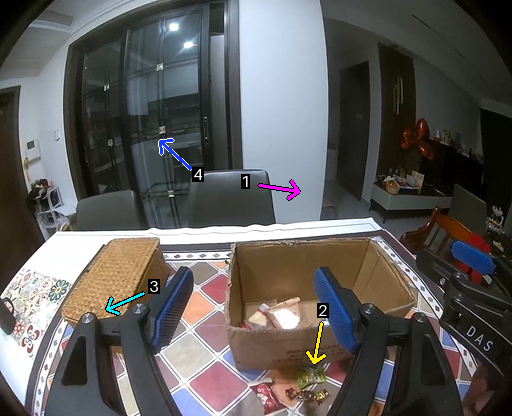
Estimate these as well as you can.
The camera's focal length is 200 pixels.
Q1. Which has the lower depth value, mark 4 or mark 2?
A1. Mark 2

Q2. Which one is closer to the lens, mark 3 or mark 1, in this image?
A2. Mark 3

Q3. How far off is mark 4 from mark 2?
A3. Approximately 1.551 meters

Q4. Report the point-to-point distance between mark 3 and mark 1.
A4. Approximately 1.365 meters

